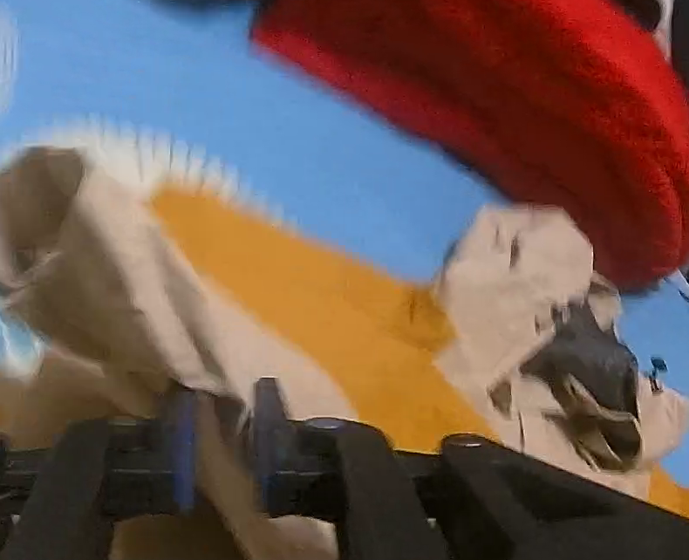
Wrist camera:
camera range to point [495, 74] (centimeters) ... 63.3
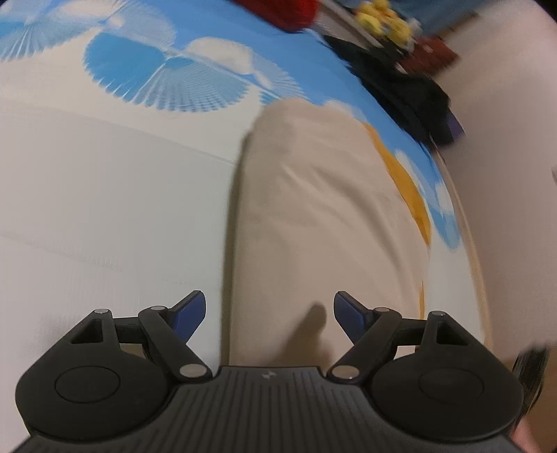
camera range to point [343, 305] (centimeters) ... 12.5
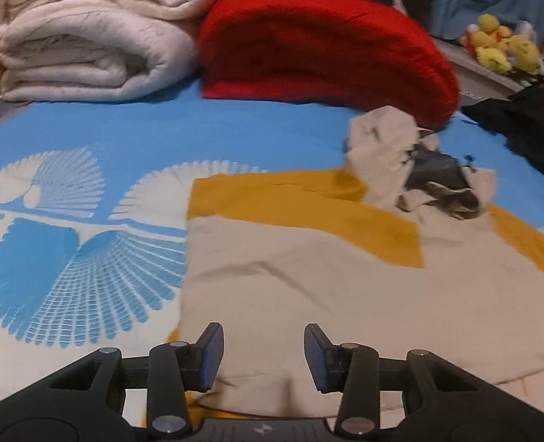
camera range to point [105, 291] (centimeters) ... 28.4
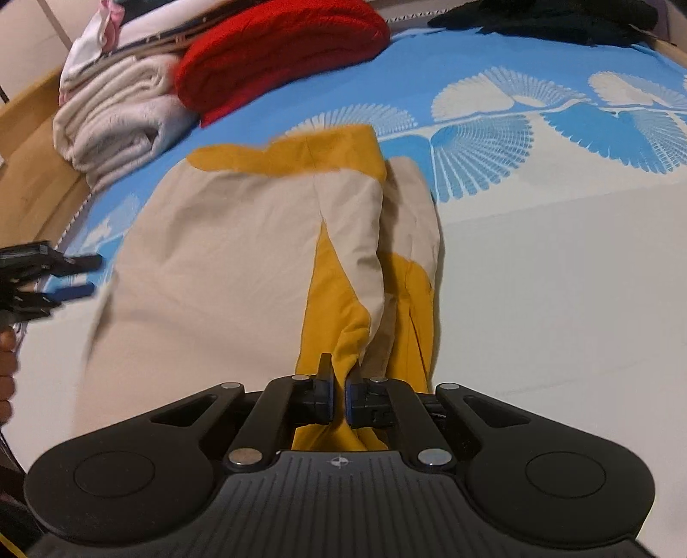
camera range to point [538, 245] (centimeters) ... 25.2
